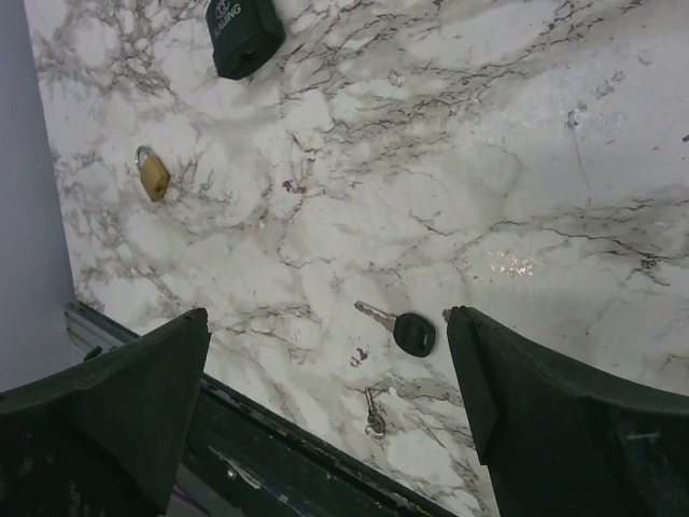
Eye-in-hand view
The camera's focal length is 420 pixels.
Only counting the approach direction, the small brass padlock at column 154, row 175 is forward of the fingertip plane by 25.6 cm.
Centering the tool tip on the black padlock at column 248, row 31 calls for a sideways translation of 5.8 cm to the left.
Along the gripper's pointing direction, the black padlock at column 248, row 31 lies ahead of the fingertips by 20.9 cm.
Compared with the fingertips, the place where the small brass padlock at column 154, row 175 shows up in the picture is higher.
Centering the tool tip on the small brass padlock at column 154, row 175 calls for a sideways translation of 18.6 cm to the left.
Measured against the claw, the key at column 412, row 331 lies right.
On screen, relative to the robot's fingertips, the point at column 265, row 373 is lower.
